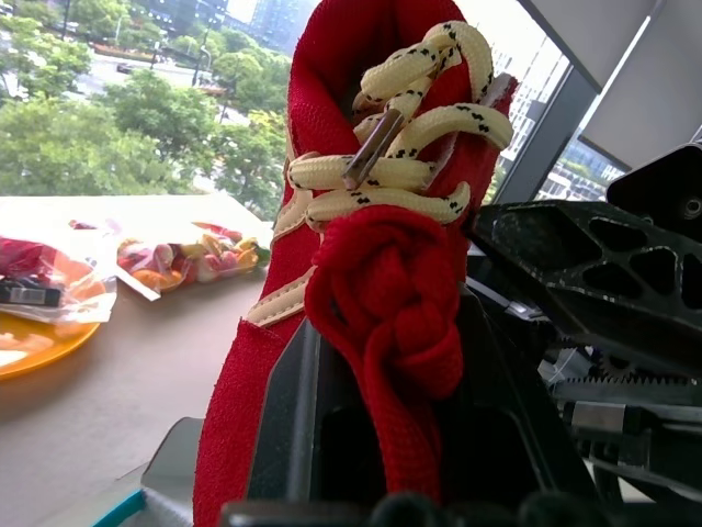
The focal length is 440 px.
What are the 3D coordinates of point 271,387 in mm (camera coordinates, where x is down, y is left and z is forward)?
(18, 12, 65)

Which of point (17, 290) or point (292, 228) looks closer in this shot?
point (292, 228)

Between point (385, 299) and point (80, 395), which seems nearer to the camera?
point (385, 299)

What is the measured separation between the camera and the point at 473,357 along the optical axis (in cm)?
6.4

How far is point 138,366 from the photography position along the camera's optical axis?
384 mm

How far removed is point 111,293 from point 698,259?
0.452 metres

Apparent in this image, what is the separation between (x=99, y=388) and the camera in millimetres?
347

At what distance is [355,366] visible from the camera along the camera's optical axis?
0.061 metres

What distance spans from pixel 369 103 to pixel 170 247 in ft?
1.535

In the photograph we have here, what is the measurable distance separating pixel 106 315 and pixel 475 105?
406mm

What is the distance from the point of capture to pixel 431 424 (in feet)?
0.197

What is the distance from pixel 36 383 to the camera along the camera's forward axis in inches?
12.87

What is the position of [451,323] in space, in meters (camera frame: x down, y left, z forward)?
(0.008, -0.014, 0.062)

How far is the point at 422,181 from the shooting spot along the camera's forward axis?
3.14 inches

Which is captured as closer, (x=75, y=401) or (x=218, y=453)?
(x=218, y=453)

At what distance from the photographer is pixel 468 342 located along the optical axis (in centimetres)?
6.7

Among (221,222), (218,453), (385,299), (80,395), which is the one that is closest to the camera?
(385,299)

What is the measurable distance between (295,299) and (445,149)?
0.045 m

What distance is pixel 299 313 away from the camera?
94 mm

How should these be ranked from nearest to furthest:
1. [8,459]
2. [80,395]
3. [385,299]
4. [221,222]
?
1. [385,299]
2. [8,459]
3. [80,395]
4. [221,222]

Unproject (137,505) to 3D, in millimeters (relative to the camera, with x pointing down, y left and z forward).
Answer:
(104, 93, 184)

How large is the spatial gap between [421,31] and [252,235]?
2.029ft
